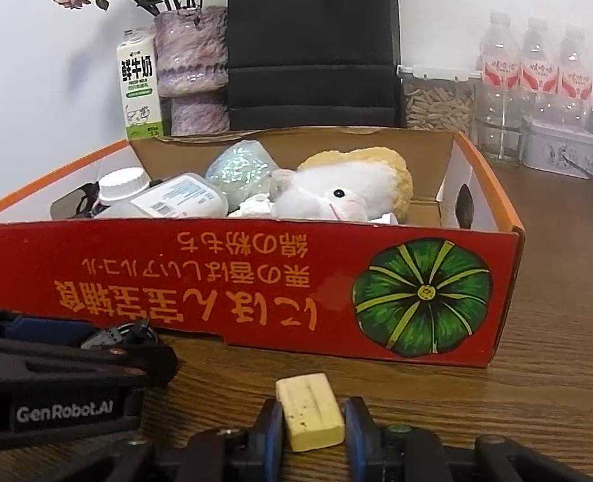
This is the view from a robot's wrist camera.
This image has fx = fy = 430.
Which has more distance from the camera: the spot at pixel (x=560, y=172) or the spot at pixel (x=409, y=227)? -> the spot at pixel (x=560, y=172)
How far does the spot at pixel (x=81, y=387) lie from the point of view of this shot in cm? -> ~11.1 centimetres
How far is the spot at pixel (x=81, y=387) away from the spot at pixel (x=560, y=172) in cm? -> ~62.1 centimetres
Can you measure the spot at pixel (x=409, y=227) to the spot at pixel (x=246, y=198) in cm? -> ~17.8 centimetres
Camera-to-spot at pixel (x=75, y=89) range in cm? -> ~88.1 centimetres
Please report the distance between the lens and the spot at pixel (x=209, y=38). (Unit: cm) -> ~64.6 centimetres
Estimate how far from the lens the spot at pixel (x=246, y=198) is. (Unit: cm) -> ~32.4 centimetres
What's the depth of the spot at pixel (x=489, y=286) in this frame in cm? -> ~17.1 centimetres
